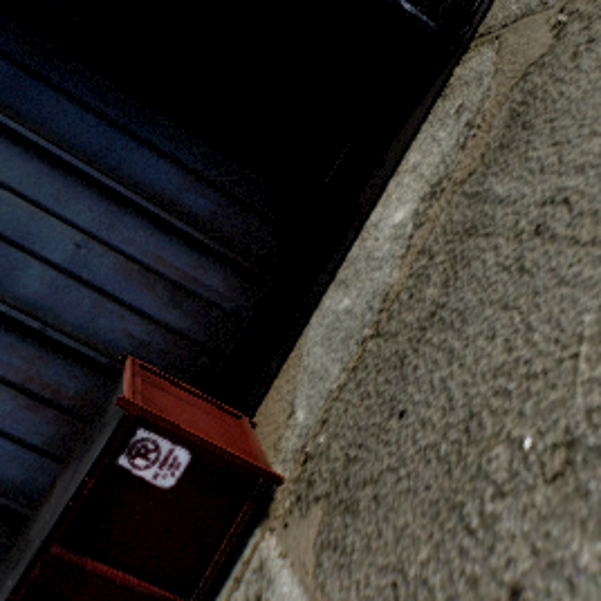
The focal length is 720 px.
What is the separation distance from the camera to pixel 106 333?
647cm

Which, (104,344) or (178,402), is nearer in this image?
(178,402)

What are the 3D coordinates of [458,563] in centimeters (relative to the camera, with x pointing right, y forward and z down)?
(67, 315, 105)

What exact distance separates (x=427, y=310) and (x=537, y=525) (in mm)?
1883

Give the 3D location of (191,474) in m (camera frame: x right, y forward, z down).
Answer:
(-0.67, 5.09, 1.07)

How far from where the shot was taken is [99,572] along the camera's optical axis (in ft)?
16.5

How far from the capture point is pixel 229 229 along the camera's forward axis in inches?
259

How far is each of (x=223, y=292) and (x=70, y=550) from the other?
242cm

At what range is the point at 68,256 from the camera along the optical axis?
6305 mm

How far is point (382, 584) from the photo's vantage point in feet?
11.8

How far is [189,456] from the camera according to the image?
5.07m

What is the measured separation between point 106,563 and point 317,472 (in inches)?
56.9

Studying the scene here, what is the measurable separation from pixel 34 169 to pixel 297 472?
10.8 ft

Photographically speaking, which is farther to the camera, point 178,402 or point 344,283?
point 344,283

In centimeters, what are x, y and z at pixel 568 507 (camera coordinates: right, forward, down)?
(100, 272, 74)

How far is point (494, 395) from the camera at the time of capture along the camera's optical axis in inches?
136

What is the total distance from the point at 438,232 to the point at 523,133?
3.00 feet

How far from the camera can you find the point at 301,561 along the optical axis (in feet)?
14.5

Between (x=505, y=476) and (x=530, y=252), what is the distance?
4.04 feet

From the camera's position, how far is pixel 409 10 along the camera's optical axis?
6.46 m

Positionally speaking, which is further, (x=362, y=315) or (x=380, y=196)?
(x=380, y=196)
